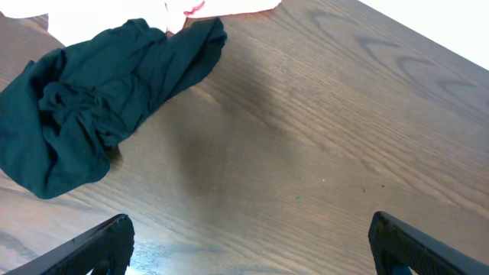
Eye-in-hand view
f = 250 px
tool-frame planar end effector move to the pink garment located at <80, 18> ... Left: 225 mm; up: 71 mm
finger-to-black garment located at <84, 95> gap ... 259 mm
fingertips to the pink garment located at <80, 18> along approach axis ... 298 mm
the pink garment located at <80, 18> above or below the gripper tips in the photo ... Above
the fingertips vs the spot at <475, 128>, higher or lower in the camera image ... Lower
